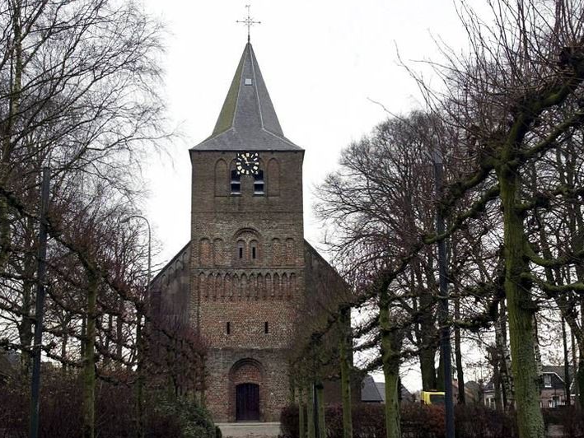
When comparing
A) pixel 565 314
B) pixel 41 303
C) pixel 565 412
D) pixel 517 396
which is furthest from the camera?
pixel 565 412

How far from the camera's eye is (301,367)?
2279 centimetres

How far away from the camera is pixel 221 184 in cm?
4050

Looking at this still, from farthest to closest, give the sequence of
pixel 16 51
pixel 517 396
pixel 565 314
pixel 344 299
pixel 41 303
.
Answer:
pixel 344 299, pixel 16 51, pixel 41 303, pixel 565 314, pixel 517 396

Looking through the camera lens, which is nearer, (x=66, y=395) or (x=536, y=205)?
(x=536, y=205)

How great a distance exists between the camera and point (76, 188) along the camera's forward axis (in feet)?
58.6

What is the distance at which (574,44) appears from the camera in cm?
551

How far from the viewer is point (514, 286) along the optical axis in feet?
20.2

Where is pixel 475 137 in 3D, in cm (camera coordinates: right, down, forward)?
(169, -75, 666)

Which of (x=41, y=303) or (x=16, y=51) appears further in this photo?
(x=16, y=51)

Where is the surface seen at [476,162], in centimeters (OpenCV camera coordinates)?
(189, -58, 742)

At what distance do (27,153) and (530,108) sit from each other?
378 inches

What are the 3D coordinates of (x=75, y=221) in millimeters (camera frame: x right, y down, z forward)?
(-3593, 48, 11814)

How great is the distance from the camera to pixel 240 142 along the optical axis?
4128cm

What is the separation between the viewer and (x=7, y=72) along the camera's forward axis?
14.6 m

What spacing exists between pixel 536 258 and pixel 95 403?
9.87 metres

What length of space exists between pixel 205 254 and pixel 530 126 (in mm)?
34043

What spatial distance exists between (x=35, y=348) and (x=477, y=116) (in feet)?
19.6

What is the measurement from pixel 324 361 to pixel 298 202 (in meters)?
22.9

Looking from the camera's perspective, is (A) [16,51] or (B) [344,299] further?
(B) [344,299]

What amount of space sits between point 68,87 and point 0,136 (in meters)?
4.64

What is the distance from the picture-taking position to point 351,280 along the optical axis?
16575mm

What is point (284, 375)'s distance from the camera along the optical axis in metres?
38.2
